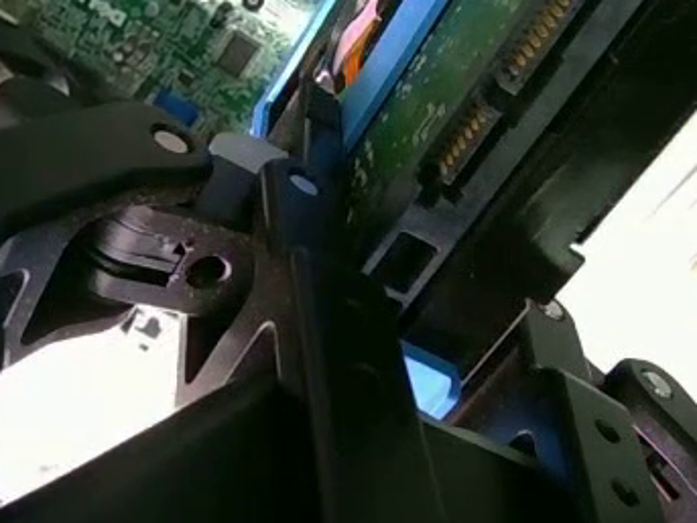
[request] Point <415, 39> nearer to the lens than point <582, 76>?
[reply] no
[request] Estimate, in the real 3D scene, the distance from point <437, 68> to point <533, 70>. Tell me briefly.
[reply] I get 2.2cm.
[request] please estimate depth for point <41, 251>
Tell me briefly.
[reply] 9.3cm, roughly.
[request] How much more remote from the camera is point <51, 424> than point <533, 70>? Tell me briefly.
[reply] About 43.8cm.
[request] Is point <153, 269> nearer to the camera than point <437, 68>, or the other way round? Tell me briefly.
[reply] Point <153, 269> is nearer the lens.
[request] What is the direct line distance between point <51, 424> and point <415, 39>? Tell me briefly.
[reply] 48.7cm
